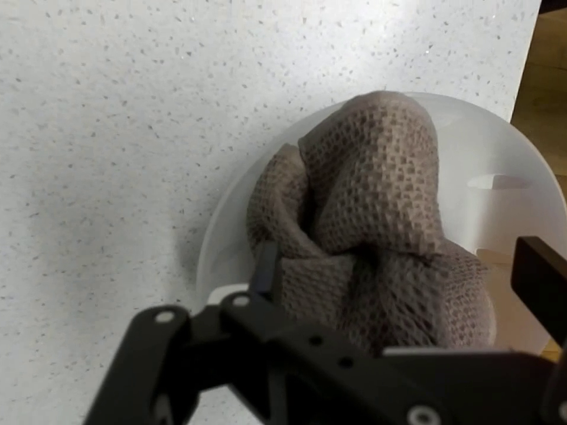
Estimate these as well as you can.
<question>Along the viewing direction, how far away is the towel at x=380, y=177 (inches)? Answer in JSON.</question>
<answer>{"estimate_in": 6.8}</answer>
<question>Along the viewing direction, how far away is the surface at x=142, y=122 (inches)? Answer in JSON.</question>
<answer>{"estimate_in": 10.8}</answer>
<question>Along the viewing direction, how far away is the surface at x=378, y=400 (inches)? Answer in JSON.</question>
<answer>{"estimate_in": 2.8}</answer>
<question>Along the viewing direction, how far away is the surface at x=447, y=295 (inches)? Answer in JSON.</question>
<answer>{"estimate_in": 6.5}</answer>
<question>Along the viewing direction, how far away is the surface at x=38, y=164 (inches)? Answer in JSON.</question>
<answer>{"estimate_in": 11.0}</answer>
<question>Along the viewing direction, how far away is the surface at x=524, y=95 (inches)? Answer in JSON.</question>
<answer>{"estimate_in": 43.9}</answer>
